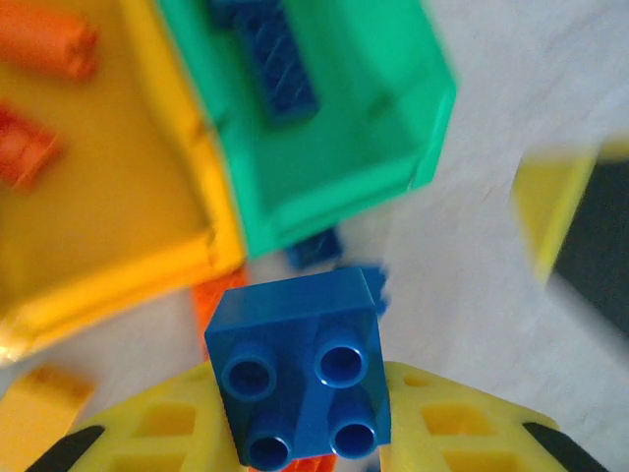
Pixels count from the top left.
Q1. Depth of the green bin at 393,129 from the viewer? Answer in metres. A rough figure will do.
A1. 0.23 m.

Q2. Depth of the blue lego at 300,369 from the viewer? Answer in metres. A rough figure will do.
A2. 0.07 m.

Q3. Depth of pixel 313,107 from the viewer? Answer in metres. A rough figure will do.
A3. 0.22 m.

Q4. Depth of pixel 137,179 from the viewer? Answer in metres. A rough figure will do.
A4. 0.22 m.

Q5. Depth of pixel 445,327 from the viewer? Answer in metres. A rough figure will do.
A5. 0.26 m.

